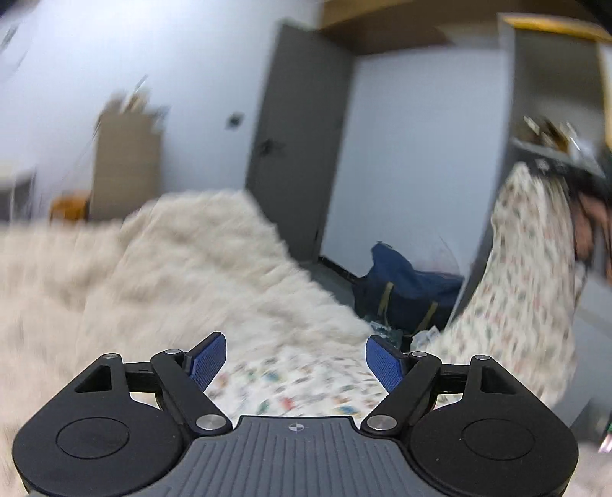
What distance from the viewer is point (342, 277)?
7.993 feet

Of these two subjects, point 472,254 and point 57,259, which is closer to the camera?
point 57,259

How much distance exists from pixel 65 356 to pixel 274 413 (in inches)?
15.45

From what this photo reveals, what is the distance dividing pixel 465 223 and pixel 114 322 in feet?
5.803

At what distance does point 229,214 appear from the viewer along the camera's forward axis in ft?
2.550

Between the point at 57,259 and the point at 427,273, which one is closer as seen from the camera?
the point at 57,259

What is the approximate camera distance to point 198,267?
1.898 ft

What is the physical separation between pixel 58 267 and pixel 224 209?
50.6 cm

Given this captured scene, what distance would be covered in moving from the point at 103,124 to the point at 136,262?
3.616 feet

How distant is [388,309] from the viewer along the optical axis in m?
1.384

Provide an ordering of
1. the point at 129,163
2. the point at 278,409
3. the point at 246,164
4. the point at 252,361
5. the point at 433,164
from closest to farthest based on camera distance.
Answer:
the point at 278,409 < the point at 252,361 < the point at 129,163 < the point at 433,164 < the point at 246,164

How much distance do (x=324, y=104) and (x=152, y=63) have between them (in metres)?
1.393

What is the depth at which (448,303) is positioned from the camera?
1.233 meters

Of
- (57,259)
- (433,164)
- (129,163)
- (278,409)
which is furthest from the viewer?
(433,164)

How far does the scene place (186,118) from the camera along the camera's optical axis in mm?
1641

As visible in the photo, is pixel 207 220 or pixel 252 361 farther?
pixel 207 220

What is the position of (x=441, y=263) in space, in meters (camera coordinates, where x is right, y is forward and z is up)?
(0.931, 1.656, 0.059)

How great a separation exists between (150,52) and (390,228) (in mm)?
2116

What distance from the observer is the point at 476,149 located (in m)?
1.369

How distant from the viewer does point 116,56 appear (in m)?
1.181

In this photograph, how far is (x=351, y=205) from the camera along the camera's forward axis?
7.546 ft

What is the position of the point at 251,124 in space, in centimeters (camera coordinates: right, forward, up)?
(-32.2, 188.7, 108.3)

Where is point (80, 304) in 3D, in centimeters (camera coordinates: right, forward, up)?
(-47.9, 50.9, -7.0)
